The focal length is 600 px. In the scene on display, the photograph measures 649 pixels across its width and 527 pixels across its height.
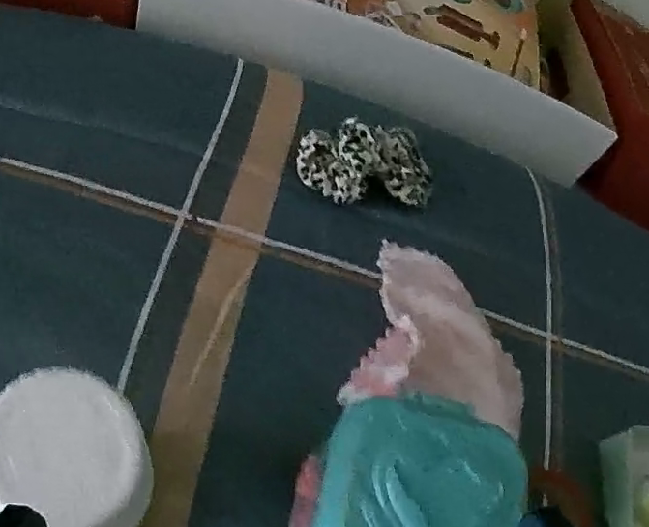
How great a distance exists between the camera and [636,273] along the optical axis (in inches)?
17.27

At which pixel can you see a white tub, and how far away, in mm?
(69,457), 150 mm

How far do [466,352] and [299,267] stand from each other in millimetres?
101

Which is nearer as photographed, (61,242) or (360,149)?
(61,242)

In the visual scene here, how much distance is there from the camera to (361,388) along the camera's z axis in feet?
0.872

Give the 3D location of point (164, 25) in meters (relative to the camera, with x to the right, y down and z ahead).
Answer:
(-0.120, -0.191, 0.432)

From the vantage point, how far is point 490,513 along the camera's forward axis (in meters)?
0.196

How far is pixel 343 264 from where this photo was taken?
33.8 centimetres

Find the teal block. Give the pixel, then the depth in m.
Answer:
(407, 515), 0.185 m

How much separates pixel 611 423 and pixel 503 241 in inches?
5.56

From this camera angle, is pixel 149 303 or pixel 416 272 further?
pixel 416 272

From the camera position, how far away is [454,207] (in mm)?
394

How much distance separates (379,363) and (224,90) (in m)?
0.218

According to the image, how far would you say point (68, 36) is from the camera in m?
0.372

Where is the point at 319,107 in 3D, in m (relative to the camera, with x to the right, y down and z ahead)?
(-0.002, -0.109, 0.406)

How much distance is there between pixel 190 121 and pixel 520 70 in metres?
0.308

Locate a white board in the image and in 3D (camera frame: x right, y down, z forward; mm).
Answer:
(368, 71), at (36, -150, 447)

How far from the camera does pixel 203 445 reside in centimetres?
25.9

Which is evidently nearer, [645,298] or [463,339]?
[463,339]

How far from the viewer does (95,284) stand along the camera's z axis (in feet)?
0.918
